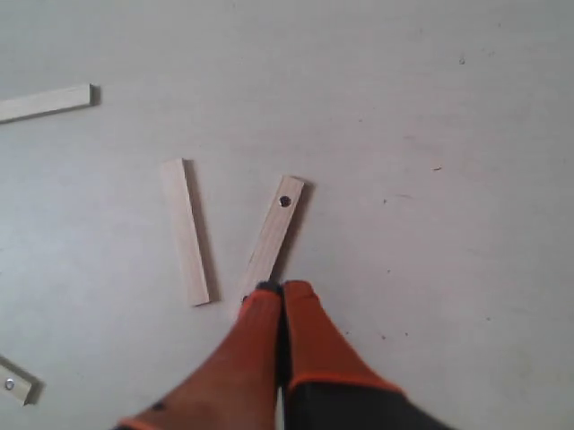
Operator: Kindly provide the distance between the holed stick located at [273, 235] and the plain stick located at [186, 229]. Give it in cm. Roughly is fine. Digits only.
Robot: 7
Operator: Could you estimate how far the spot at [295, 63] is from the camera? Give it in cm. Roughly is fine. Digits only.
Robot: 34
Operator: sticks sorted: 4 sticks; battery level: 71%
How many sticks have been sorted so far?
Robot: 4 sticks
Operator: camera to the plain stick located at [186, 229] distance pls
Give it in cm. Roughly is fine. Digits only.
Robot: 33
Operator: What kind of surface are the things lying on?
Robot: A pale, scuffed flat surface
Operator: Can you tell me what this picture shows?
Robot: An orange and black gripper reaches over a pale surface with several flat, light-coloured strips scattered on it, some with a round mark or hole near the end.
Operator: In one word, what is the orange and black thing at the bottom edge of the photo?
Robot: Gripper
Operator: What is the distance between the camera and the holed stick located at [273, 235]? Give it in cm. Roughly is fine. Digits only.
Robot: 31
